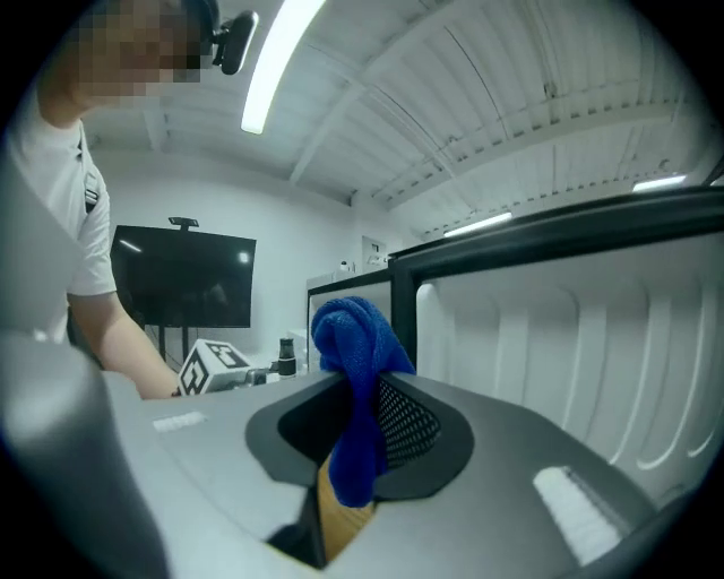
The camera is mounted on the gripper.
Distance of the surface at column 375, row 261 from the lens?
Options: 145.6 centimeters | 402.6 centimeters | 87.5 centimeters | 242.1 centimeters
242.1 centimeters
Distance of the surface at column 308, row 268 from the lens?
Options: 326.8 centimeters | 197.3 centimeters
197.3 centimeters
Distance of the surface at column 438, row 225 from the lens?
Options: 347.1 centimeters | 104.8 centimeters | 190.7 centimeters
347.1 centimeters
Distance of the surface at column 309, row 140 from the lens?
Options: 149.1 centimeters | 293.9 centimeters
149.1 centimeters
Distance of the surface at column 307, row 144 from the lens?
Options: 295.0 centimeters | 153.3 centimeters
153.3 centimeters
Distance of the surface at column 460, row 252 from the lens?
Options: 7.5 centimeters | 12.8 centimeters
12.8 centimeters
